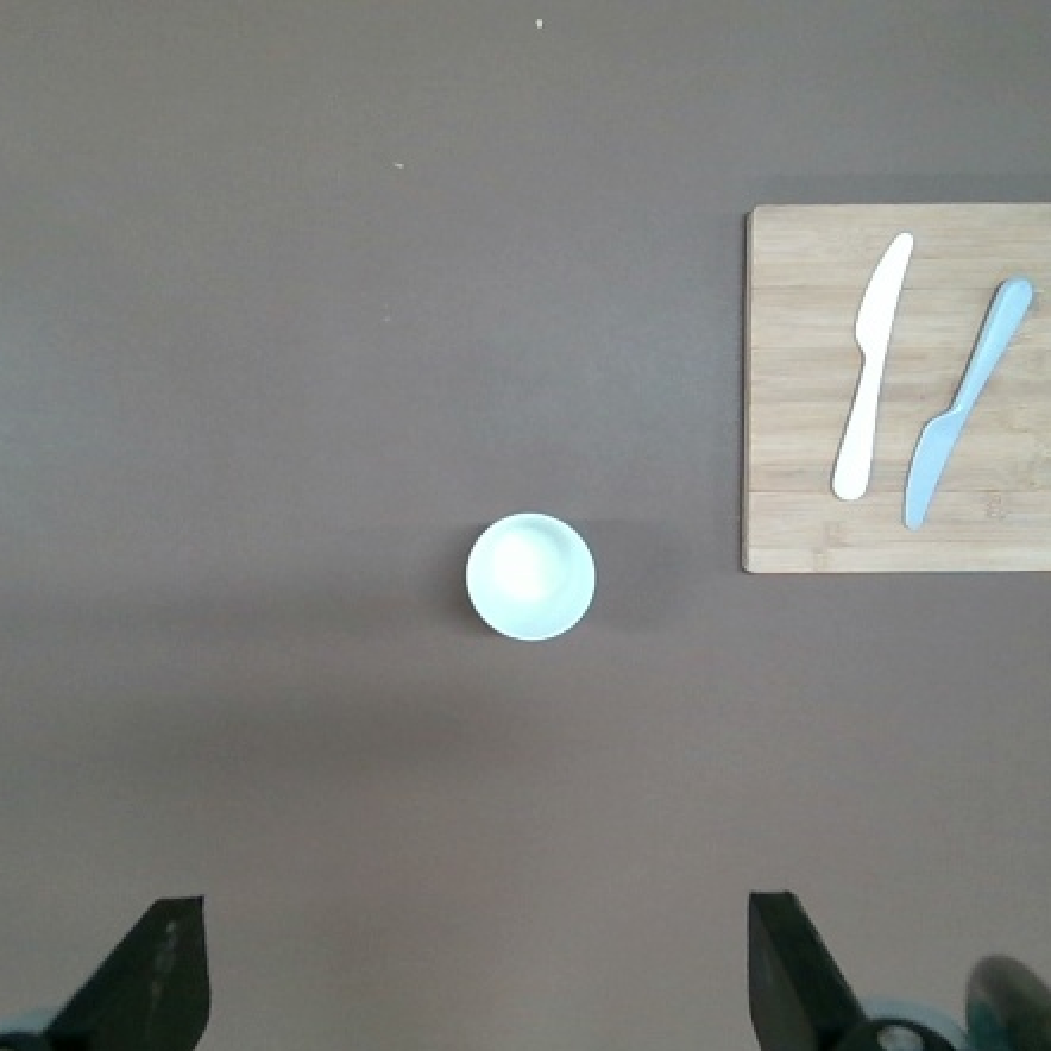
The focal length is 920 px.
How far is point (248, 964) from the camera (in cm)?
66.5
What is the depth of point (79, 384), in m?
0.615
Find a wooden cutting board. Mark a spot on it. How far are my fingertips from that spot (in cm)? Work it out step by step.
Where the fingertips would meet: at (477, 909), depth ≈ 16.4 cm
Wooden cutting board: at (1033, 498), depth ≈ 61.2 cm
Forward = object depth − fingertip depth = 61.2 − 16.4 = 44.8 cm
Right of the fingertips ≈ 34.2 cm
Down from the fingertips ≈ -11.1 cm
Straight-line distance = √(forward² + right² + down²) = √(44.8² + 34.2² + (-11.1)²) = 57.4 cm
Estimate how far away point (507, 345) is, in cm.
61.3
